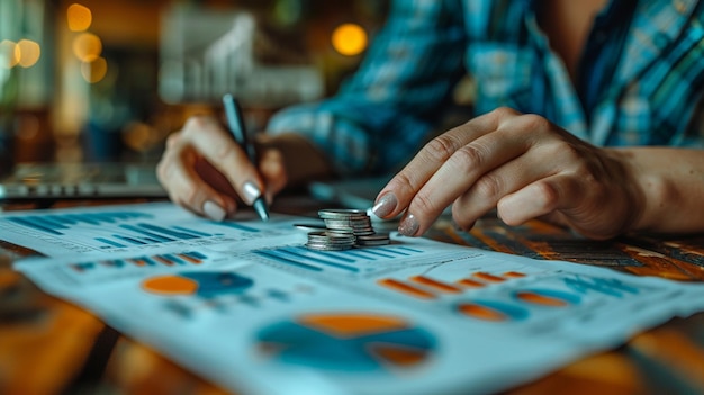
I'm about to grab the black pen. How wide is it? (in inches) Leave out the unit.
0.4

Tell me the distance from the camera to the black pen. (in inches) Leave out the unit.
31.0

